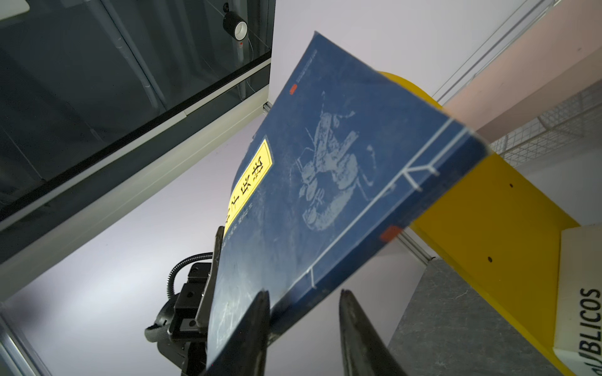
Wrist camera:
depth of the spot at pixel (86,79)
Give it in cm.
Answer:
168.3
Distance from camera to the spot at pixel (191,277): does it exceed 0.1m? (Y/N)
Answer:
Y.
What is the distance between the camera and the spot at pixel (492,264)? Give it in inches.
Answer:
9.4
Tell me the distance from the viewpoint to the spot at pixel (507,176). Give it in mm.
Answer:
303
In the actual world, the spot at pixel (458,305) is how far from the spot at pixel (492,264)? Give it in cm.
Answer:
46.8
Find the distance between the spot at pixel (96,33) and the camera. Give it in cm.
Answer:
150.9
